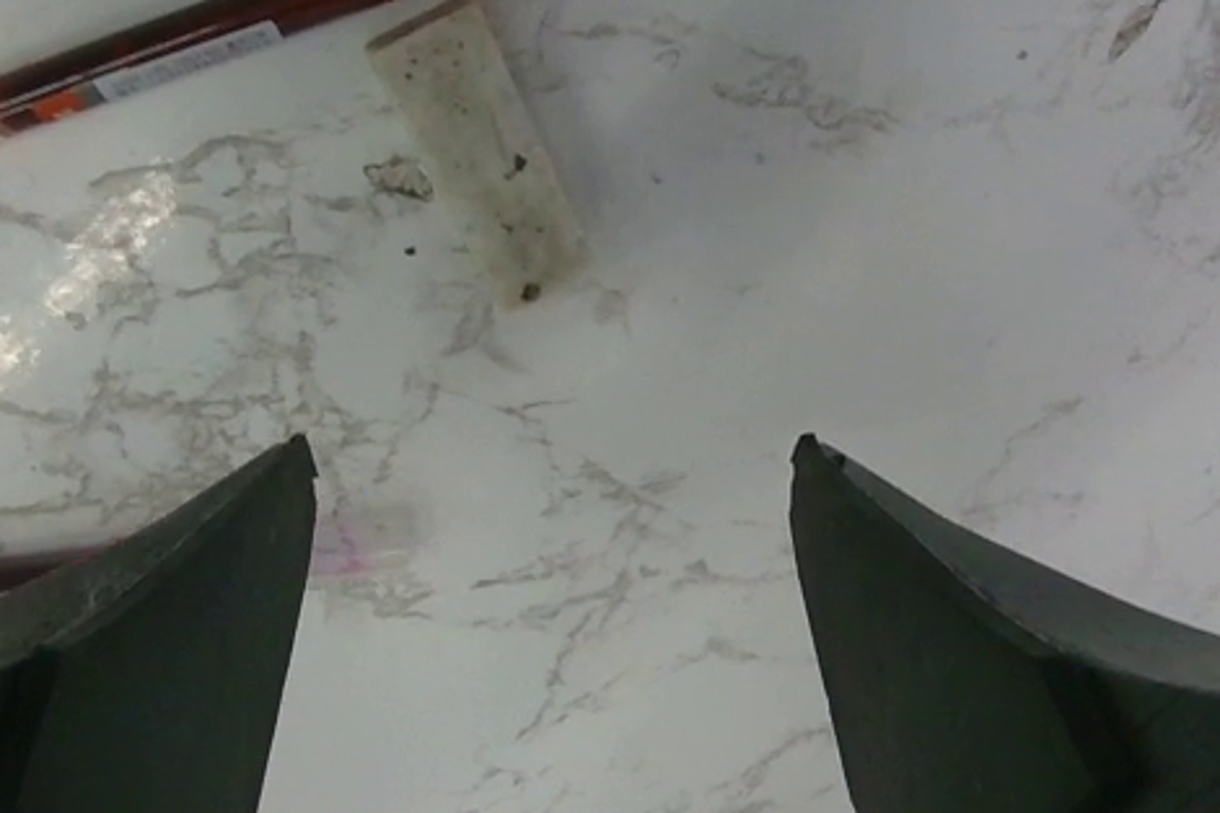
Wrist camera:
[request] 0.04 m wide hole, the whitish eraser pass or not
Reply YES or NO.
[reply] YES
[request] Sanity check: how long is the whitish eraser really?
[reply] approx. 0.05 m
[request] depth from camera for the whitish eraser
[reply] approx. 0.17 m
